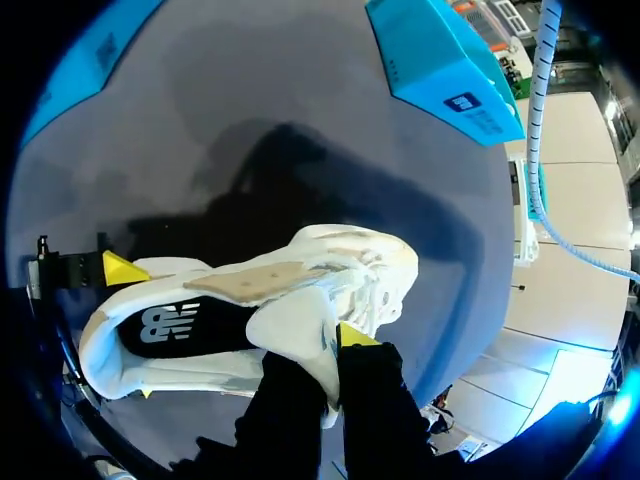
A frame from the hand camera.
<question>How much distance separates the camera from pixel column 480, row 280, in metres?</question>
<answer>Depth: 0.422 m.</answer>
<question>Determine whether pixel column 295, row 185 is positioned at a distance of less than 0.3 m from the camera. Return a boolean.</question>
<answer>true</answer>
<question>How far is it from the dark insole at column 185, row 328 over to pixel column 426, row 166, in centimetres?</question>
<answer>Around 36.2 cm, point to point.</answer>
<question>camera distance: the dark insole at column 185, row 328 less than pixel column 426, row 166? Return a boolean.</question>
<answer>true</answer>
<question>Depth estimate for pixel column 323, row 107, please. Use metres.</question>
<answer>It's 0.205 m away.</answer>
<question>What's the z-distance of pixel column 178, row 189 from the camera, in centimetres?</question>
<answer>Roughly 14.6 cm from the viewpoint.</answer>
